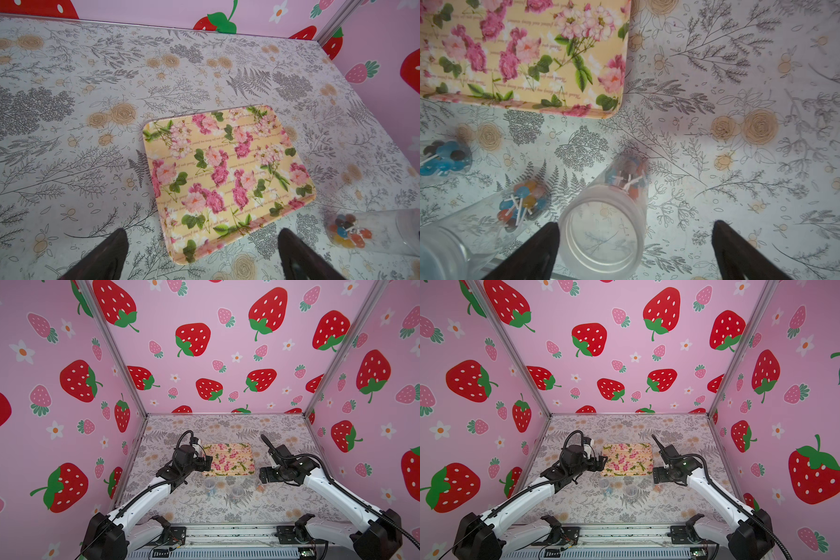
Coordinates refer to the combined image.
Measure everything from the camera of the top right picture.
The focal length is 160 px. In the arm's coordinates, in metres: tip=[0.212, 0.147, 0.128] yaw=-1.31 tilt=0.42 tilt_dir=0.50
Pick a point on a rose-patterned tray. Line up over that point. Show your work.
Rose-patterned tray: at (520, 49)
Where the gripper would land: (637, 221)
Offset right in the picture ≈ -0.163 m
Offset up in the picture ≈ 0.153 m
Picture right, in the arm's axes = (cos(yaw), sin(yaw)) = (cos(-1.31), sin(-1.31)) = (0.258, -0.966)
Picture up, in the arm's axes = (-sin(yaw), cos(yaw)) = (0.966, 0.258)
Move = offset right × picture right + offset up × picture up = -0.163 × (0.258, -0.966) + 0.153 × (0.966, 0.258) = (0.106, 0.197) m
Target = tip + move = (0.212, 0.147) + (0.106, 0.197) = (0.318, 0.344) m
Length of the move = √(0.106² + 0.197²) = 0.224 m
Lined up before the move (within 0.02 m)? 0.224 ≥ 0.02, so no
